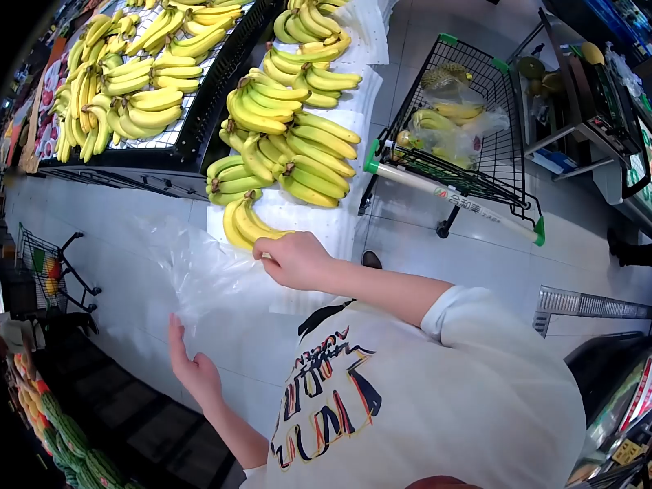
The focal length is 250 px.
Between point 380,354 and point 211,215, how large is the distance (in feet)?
2.359

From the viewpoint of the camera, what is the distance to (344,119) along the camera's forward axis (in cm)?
76.6

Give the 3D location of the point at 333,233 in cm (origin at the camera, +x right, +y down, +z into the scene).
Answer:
(2.3, -3.2, 74.8)

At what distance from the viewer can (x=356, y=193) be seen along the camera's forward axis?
31.29 inches

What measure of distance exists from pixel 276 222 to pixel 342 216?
20.6 cm

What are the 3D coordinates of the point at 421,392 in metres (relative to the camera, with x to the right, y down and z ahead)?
(0.084, 0.139, 0.192)

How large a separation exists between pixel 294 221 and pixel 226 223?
213 millimetres

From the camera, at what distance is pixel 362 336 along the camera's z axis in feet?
1.128

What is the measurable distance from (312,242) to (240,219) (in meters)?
0.376

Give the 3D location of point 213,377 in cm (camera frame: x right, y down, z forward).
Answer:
(-18.9, 20.9, 33.4)

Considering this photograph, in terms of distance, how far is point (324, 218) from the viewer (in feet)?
2.483

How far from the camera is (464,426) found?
0.454 ft

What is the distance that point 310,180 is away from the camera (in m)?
0.701

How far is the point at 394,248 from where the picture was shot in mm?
1471

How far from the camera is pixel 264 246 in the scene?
0.371 meters

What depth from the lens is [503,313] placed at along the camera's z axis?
1.432 m

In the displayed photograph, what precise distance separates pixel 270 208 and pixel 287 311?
0.321 metres
